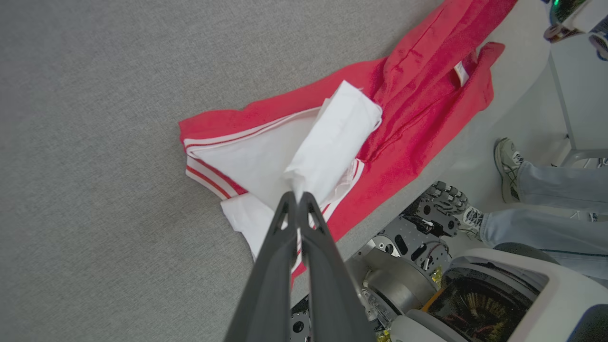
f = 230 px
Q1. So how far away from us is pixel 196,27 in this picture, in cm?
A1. It's roughly 20.6 cm from the lens.

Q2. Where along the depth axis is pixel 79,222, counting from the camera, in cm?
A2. It's 17.5 cm away.

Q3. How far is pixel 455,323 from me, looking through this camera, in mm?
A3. About 310 mm from the camera.

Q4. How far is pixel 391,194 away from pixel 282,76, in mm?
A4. roughly 172 mm

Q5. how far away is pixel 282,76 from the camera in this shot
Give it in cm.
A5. Roughly 23.8 cm.

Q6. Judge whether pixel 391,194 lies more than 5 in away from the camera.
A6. yes

